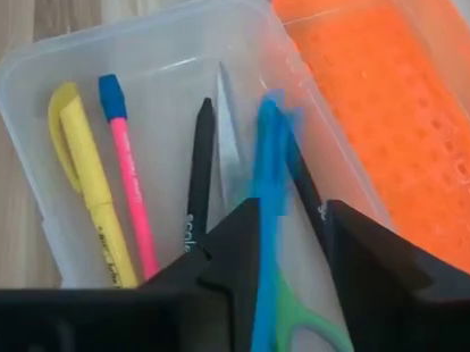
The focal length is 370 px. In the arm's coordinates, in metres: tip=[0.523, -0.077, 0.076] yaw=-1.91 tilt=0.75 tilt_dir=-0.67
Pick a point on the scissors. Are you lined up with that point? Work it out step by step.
Scissors: pixel (310, 319)
Spot straight below the gripper: (231, 242)
Offset right in the picture ≈ 0.036 m
Offset up in the picture ≈ -0.035 m
Picture right, in the arm's axes = (cos(yaw), sin(yaw)) = (cos(-1.91), sin(-1.91)) = (-0.333, -0.943)
Picture up, in the arm's axes = (-sin(yaw), cos(yaw)) = (0.943, -0.333)
Move = offset right × picture right + offset up × picture up = 0.036 × (-0.333, -0.943) + (-0.035) × (0.943, -0.333) = (-0.045, -0.022) m
Target = tip + move = (0.523, -0.077) + (-0.045, -0.022) = (0.478, -0.099) m
Length of the move = √((-0.045)² + (-0.022)²) = 0.050 m
Lined up (within 0.02 m)? 0.050 ≥ 0.02, so no
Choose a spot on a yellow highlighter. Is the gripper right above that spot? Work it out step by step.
Yellow highlighter: pixel (89, 189)
Spot straight below the gripper: (231, 242)
Offset right in the picture ≈ -0.068 m
Offset up in the picture ≈ 0.021 m
Picture right, in the arm's axes = (cos(yaw), sin(yaw)) = (cos(-1.91), sin(-1.91)) = (-0.333, -0.943)
Picture up, in the arm's axes = (-sin(yaw), cos(yaw)) = (0.943, -0.333)
Move = offset right × picture right + offset up × picture up = -0.068 × (-0.333, -0.943) + 0.021 × (0.943, -0.333) = (0.042, 0.057) m
Target = tip + move = (0.523, -0.077) + (0.042, 0.057) = (0.565, -0.020) m
Length of the move = √(0.042² + 0.057²) = 0.071 m
Lined up (within 0.02 m)? 0.071 ≥ 0.02, so no
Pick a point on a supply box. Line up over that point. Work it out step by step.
Supply box: pixel (30, 86)
Spot straight below the gripper: (231, 242)
Offset right in the picture ≈ -0.095 m
Offset up in the picture ≈ 0.060 m
Picture right, in the arm's axes = (cos(yaw), sin(yaw)) = (cos(-1.91), sin(-1.91)) = (-0.333, -0.943)
Picture up, in the arm's axes = (-sin(yaw), cos(yaw)) = (0.943, -0.333)
Move = offset right × picture right + offset up × picture up = -0.095 × (-0.333, -0.943) + 0.060 × (0.943, -0.333) = (0.088, 0.070) m
Target = tip + move = (0.523, -0.077) + (0.088, 0.070) = (0.611, -0.007) m
Length of the move = √(0.088² + 0.070²) = 0.112 m
Lined up already (within 0.02 m)? 0.112 ≥ 0.02, so no
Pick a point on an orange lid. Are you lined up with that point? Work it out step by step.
Orange lid: pixel (428, 137)
Spot straight below the gripper: (231, 242)
Offset right in the picture ≈ 0.130 m
Offset up in the picture ≈ 0.070 m
Picture right, in the arm's axes = (cos(yaw), sin(yaw)) = (cos(-1.91), sin(-1.91)) = (-0.333, -0.943)
Picture up, in the arm's axes = (-sin(yaw), cos(yaw)) = (0.943, -0.333)
Move = offset right × picture right + offset up × picture up = 0.130 × (-0.333, -0.943) + 0.070 × (0.943, -0.333) = (0.023, -0.146) m
Target = tip + move = (0.523, -0.077) + (0.023, -0.146) = (0.546, -0.223) m
Length of the move = √(0.023² + (-0.146)²) = 0.148 m
Lined up (within 0.02 m)? 0.148 ≥ 0.02, so no
